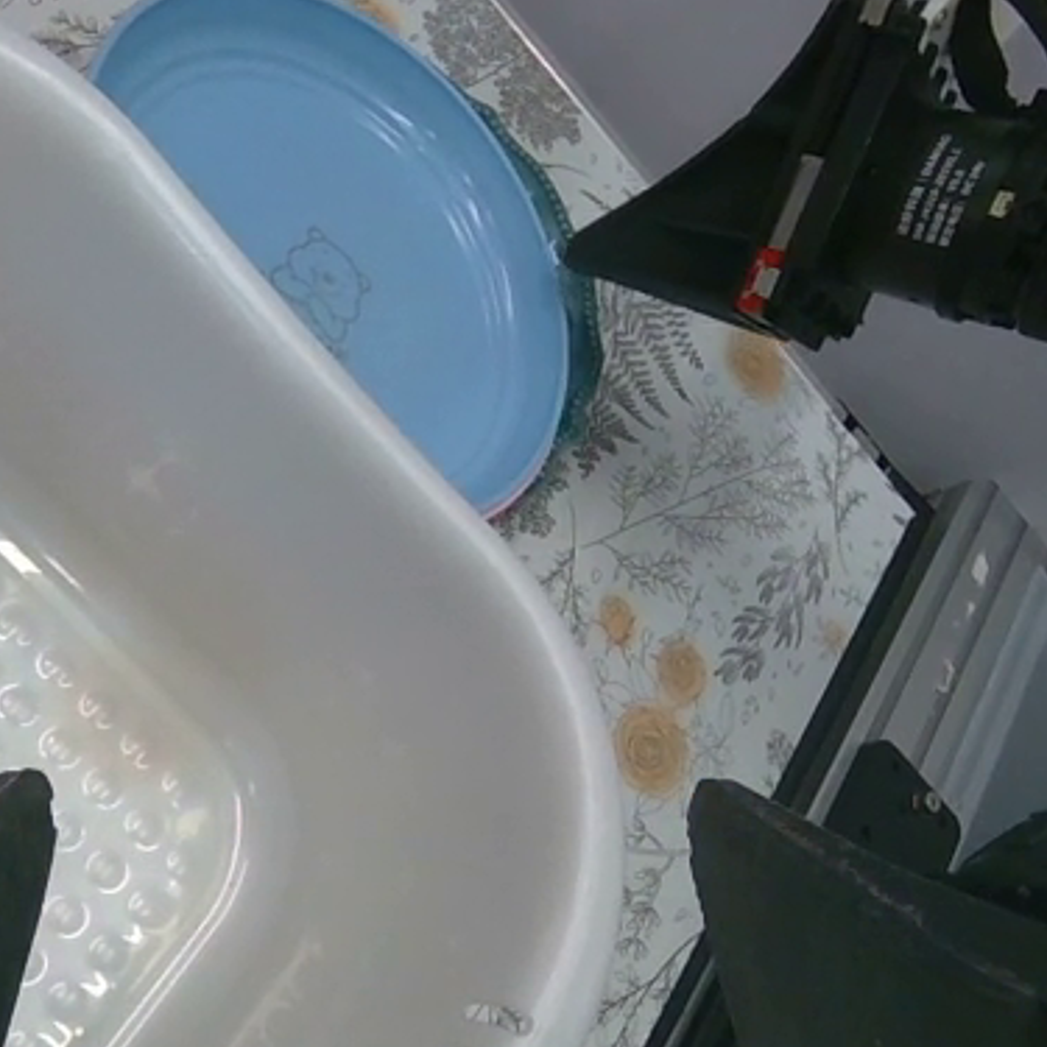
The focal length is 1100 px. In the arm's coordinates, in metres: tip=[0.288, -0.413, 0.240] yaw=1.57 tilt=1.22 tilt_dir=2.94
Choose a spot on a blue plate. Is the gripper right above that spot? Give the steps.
Blue plate: at (353, 171)
Where the gripper would land: (30, 905)
Offset right in the picture ≈ 0.084 m
Offset up in the picture ≈ 0.269 m
Picture right, in the arm's axes = (cos(yaw), sin(yaw)) = (cos(1.57), sin(1.57)) = (0.001, 1.000)
Picture up, in the arm's axes = (-sin(yaw), cos(yaw)) = (-1.000, 0.001)
Move = offset right × picture right + offset up × picture up = 0.084 × (0.001, 1.000) + 0.269 × (-1.000, 0.001) = (-0.269, 0.084) m
New position = tip + move = (0.288, -0.413) + (-0.269, 0.084) = (0.019, -0.329) m
Distance to move = √((-0.269)² + 0.084²) = 0.282 m
Lined up (within 0.02 m)? 0.282 ≥ 0.02, so no
